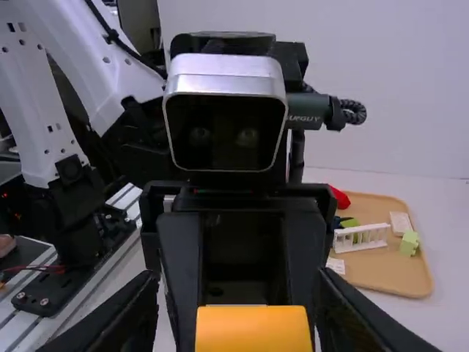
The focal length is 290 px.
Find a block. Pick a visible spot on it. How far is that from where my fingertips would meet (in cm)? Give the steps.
Where the fingertips would meet: at (237, 284), depth ≈ 9.5 cm
Block: at (254, 331), depth ≈ 7.8 cm
Forward = object depth - fingertip depth = 7.8 - 9.5 = -1.7 cm
Right of the fingertips ≈ 0.5 cm
Down from the fingertips ≈ 0.7 cm
Distance = sqrt(forward^2 + right^2 + down^2) = sqrt((-1.7)^2 + 0.5^2 + 0.7^2) = 1.9 cm
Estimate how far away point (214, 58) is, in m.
0.104
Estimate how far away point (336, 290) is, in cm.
7.5
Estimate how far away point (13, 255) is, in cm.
52.2
